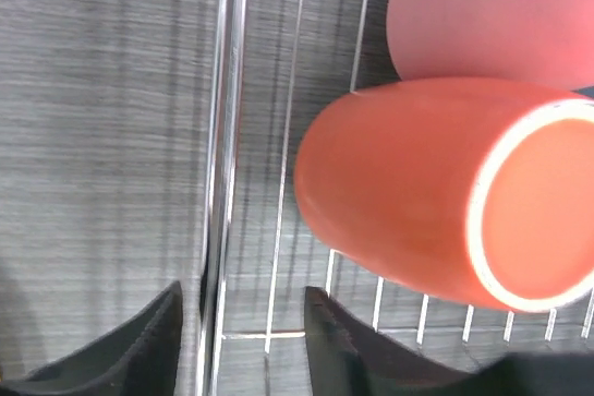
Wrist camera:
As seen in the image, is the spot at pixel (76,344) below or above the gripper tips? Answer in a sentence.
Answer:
The spot at pixel (76,344) appears below the gripper tips in the image.
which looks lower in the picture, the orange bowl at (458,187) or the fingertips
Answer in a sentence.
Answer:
The fingertips are lower in the picture.
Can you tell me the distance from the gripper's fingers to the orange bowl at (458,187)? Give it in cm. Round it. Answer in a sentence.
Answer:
The Euclidean distance from the gripper fingertips to the orange bowl at (458,187) is 8 centimetres.
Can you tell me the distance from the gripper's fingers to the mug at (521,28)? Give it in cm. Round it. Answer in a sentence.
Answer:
The Euclidean distance from the gripper fingertips to the mug at (521,28) is 13 centimetres.
